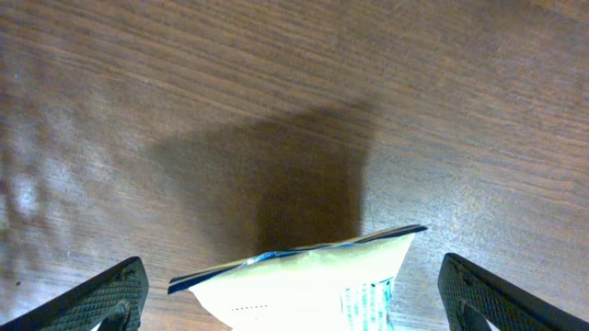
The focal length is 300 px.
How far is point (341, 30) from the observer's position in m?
0.17

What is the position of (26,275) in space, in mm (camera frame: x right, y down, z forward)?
(-200, 81, 219)

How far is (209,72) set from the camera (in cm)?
17.2

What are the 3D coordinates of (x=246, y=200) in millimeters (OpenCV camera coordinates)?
(-34, 24, 204)

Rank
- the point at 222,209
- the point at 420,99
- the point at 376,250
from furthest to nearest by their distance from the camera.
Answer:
the point at 222,209 → the point at 420,99 → the point at 376,250

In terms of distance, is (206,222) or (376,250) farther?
(206,222)

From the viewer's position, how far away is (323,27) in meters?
0.17

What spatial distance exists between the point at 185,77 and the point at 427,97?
5.73 inches

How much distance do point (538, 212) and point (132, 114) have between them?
0.29 metres

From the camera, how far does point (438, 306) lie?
9.85 inches

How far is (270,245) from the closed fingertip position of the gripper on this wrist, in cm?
12.7

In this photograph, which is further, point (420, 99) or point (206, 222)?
point (206, 222)

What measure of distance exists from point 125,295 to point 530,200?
256 mm

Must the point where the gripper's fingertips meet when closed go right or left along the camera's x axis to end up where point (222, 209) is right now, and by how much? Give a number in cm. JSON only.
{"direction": "left", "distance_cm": 5.0}

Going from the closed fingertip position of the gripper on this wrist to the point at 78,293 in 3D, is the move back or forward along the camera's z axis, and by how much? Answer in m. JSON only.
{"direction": "back", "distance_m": 0.027}

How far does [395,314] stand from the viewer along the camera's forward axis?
0.822ft

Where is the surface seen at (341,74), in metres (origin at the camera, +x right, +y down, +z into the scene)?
(0.027, -0.054, 0.176)

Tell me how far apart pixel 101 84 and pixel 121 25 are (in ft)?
0.12

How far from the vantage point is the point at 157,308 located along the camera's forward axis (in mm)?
236

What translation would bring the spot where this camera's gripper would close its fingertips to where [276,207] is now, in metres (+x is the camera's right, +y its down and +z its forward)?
(-0.012, -0.005, 0.112)

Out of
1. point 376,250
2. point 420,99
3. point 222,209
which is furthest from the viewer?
point 222,209

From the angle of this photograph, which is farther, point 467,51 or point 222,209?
point 222,209

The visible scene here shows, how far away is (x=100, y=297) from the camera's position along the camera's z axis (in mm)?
72

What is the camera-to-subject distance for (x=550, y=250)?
23.3 cm

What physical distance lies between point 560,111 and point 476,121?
0.06 meters

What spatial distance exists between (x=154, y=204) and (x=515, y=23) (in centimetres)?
25.0

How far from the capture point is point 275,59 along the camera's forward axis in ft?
0.56
